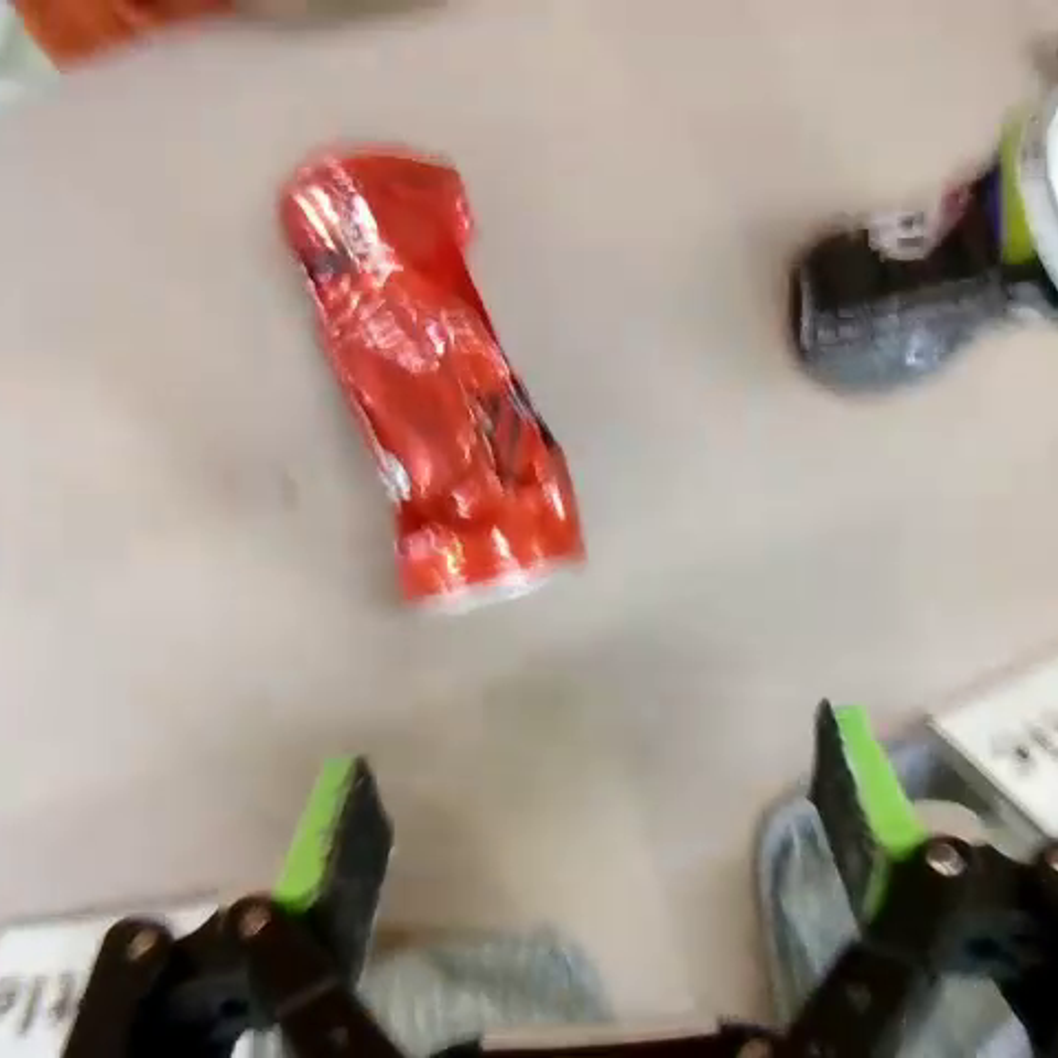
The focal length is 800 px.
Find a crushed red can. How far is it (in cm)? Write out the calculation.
Position in the image: (380, 230)
Opposite edges: (349, 396), (498, 348)
Span in the image = √((498 - 349)² + (396 - 348)²) = 157 px
True span ≈ 4.1 cm
Distance from the camera = focal length · true span / span in the image = 800 · 4.1 / 157 = 20.9 cm
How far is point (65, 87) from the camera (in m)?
0.212
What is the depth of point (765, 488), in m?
0.251
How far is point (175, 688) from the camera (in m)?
0.223
